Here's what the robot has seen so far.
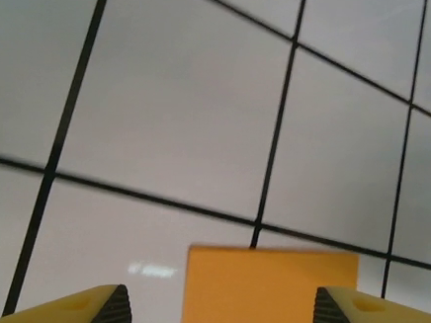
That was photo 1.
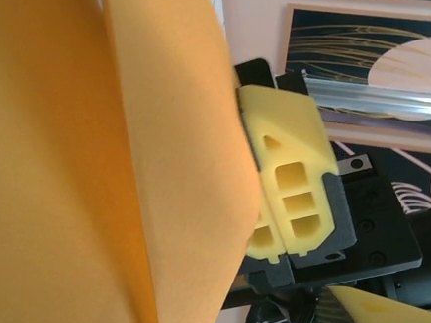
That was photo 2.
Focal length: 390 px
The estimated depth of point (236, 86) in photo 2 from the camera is 129mm.
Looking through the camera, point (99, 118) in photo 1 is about 161mm away.
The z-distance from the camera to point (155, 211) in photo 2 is 85mm.
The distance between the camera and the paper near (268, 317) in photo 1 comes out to 196mm.
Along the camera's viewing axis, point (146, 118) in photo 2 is 86mm out.
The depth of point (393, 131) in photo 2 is 816mm.
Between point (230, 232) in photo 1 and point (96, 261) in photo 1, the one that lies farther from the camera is point (230, 232) in photo 1.
